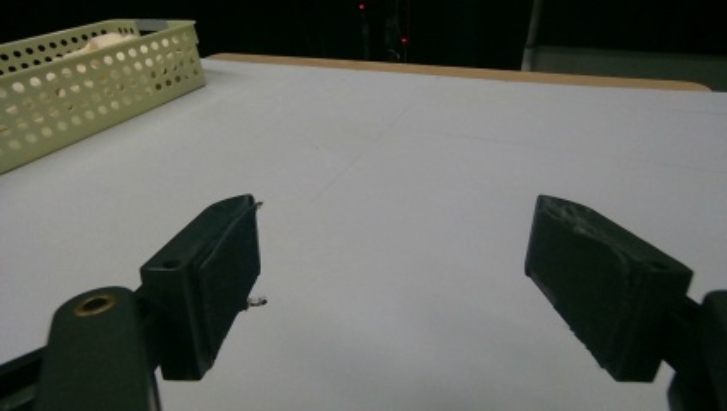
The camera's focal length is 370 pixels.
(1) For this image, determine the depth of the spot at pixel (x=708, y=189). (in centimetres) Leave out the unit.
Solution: 23.6
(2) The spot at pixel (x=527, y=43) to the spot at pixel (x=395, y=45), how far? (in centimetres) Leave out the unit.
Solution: 56.3
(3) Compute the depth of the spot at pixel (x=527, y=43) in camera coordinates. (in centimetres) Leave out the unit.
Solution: 149.2
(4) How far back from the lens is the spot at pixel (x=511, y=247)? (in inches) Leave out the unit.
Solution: 8.5
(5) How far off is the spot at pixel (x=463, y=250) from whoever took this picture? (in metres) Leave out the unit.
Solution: 0.217
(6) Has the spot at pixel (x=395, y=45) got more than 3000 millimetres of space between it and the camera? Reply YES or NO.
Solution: NO
